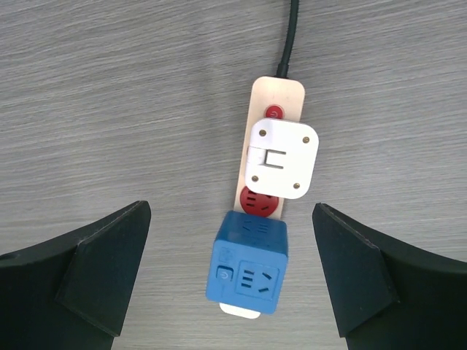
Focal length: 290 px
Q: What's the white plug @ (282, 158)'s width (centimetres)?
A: A grasp on the white plug @ (282, 158) requires a jaw opening of about 5.6 cm.
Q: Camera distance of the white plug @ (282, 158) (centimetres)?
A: Seen from the camera, the white plug @ (282, 158) lies at a depth of 24.0 cm.
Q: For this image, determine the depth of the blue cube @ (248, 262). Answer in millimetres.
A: The blue cube @ (248, 262) sits 221 mm from the camera.
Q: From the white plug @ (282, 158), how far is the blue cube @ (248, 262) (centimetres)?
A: The distance of the white plug @ (282, 158) from the blue cube @ (248, 262) is about 8.9 cm.
